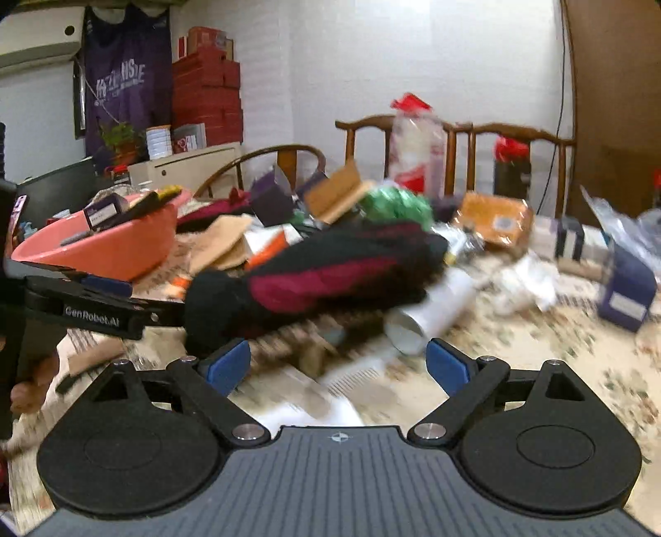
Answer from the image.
Operator: In this picture, how far from the camera is the point at 364,244? Roughly is fine.
Robot: 22cm
Operator: i need the depth for the white tube at 430,310
Roughly is fine.
Robot: 24cm
Operator: Estimate the camera's range to the glove at 322,281. Roughly is fine.
Robot: 21cm
Operator: depth of the point at 206,98
Roughly is fine.
Robot: 133cm
